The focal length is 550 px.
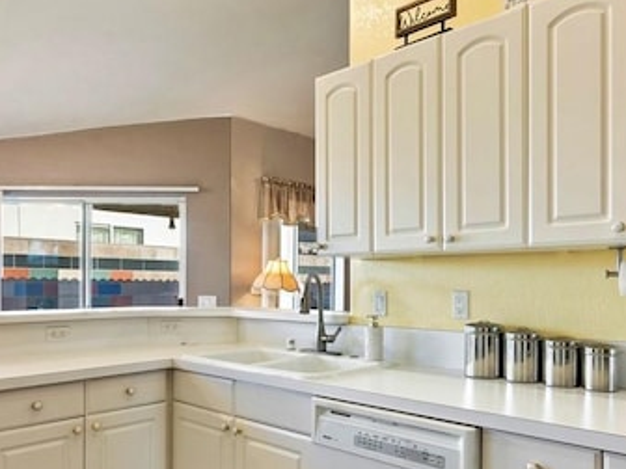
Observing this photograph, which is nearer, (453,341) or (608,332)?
(608,332)

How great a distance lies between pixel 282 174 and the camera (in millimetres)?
5530

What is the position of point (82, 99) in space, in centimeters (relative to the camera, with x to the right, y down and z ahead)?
(-178, -102, 445)

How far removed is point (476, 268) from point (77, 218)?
4.22 meters

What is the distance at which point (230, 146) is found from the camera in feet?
16.7

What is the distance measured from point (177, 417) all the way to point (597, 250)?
1.81m

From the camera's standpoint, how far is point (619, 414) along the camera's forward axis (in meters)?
1.39

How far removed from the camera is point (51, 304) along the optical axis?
5.17 m

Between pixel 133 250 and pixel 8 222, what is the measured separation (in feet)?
3.81

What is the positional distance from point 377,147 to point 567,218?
2.59 feet

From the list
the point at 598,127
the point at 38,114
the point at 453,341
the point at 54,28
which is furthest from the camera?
the point at 38,114

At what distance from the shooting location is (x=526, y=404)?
59.1 inches

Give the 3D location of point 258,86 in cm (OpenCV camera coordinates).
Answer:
(-42, -113, 445)

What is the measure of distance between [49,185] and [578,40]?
15.8ft

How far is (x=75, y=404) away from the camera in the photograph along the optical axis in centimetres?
212

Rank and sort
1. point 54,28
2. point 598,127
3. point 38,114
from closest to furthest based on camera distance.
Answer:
point 598,127 → point 54,28 → point 38,114

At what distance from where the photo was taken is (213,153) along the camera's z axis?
5.12 meters

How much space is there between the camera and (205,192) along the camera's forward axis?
5.08 m

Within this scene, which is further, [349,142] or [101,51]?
[101,51]

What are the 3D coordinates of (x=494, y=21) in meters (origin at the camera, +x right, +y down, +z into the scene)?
(0.58, -0.68, 1.84)

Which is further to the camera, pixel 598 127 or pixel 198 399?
pixel 198 399

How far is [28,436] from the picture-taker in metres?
1.99

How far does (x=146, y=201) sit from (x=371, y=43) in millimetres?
3235
